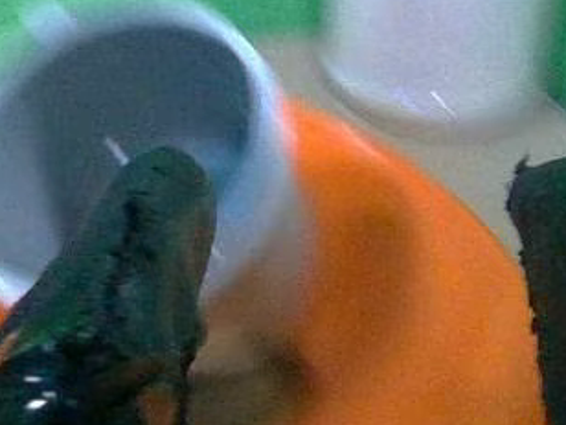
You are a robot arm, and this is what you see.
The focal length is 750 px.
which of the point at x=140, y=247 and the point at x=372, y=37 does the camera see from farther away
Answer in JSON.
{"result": "point at x=372, y=37"}
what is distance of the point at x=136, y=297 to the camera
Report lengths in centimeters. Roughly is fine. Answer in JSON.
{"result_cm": 7}
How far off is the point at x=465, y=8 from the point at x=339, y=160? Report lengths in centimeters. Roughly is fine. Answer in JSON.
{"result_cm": 10}
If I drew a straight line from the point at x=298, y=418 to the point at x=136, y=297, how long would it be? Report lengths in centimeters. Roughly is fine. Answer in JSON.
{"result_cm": 14}
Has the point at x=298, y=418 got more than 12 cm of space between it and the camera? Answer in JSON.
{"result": true}
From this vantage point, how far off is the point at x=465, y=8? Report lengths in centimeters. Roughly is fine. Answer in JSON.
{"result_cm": 30}
